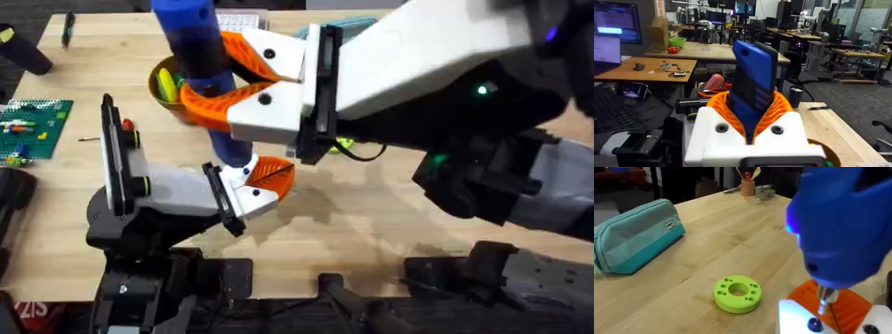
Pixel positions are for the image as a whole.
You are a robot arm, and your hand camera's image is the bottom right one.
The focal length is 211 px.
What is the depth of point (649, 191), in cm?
259.3
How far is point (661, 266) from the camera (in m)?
0.426
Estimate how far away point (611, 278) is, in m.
0.379
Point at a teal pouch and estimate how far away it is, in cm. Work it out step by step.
Location: (634, 236)
Edges: (621, 214), (646, 263)
Apparent size = √((646 - 621)² + (263 - 214)²) = 55 px
Actual size ≈ 10.3 cm
Distance from the camera = focal length × actual size / apparent size = 211 × 10.3 / 55 = 39.5 cm
